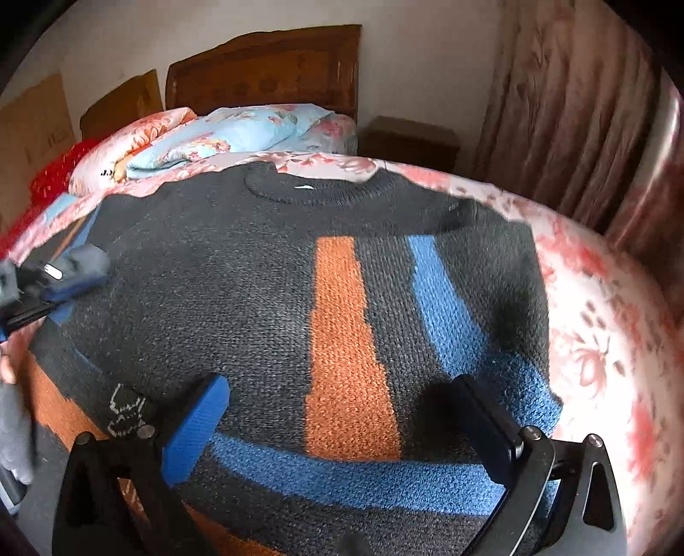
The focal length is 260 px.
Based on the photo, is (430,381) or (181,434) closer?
(181,434)

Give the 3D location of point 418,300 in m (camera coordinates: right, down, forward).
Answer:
(0.041, 0.002, 0.132)

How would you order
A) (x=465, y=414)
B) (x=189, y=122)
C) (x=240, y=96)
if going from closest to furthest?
(x=465, y=414)
(x=189, y=122)
(x=240, y=96)

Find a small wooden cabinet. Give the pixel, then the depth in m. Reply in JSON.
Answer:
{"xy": [411, 141], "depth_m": 1.079}

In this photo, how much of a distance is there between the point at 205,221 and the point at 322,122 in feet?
3.875

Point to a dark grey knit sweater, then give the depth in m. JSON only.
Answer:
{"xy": [257, 278], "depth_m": 0.141}

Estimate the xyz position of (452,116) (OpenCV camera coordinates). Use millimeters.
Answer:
(649, -1039, 1141)

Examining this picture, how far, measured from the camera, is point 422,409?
9.8 cm

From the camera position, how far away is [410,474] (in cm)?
9.1

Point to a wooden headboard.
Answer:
[265,69]

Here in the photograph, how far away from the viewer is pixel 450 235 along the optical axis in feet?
0.559

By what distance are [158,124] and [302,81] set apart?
0.832 meters

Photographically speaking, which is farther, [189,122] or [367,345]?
[189,122]

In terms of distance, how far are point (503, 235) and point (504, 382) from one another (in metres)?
0.115

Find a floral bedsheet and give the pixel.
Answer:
(599, 342)

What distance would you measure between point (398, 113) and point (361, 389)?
5.385ft

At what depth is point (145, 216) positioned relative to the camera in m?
0.211

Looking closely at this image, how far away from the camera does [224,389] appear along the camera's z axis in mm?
99

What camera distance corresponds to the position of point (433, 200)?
21.1 cm

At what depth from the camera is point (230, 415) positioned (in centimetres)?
10.0

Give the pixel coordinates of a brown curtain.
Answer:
(569, 111)

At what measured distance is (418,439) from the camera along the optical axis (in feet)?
0.298
